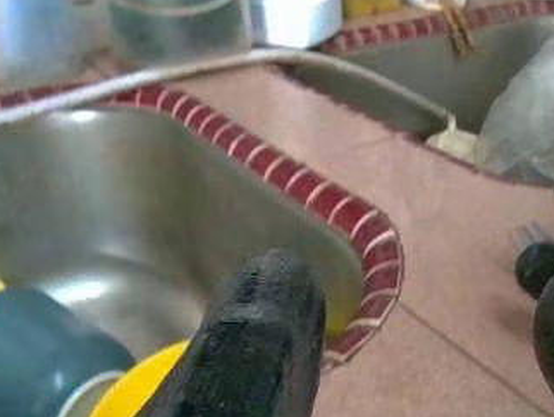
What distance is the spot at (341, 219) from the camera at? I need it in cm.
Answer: 32.0 cm
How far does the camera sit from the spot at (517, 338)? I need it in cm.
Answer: 22.4 cm
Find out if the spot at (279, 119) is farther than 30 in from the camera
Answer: no
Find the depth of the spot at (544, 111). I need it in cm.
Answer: 60.0 cm
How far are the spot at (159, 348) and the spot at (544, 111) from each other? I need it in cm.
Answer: 38.6 cm
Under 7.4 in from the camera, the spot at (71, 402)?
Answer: no
